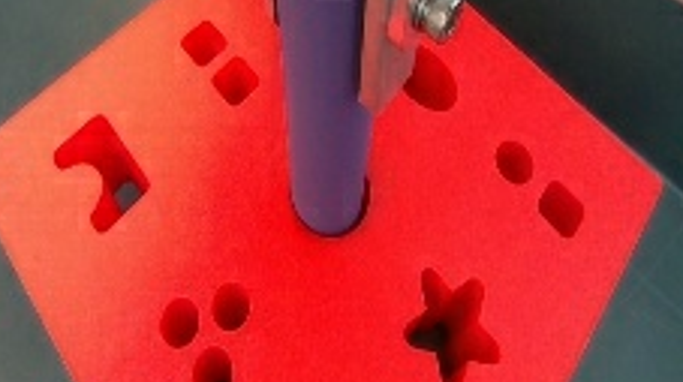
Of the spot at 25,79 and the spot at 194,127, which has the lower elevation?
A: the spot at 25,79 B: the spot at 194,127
A
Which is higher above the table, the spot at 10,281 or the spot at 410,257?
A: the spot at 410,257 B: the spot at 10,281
A
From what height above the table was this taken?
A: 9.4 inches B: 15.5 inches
A
